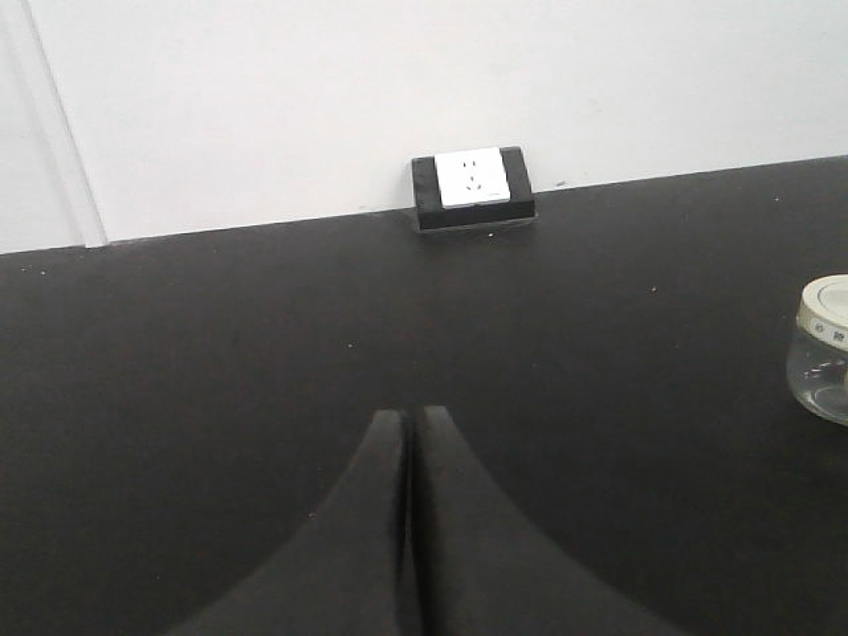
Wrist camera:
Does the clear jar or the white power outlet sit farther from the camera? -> white power outlet
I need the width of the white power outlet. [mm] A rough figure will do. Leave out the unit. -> 88
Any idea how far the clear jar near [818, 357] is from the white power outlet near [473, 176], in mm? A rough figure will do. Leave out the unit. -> 481
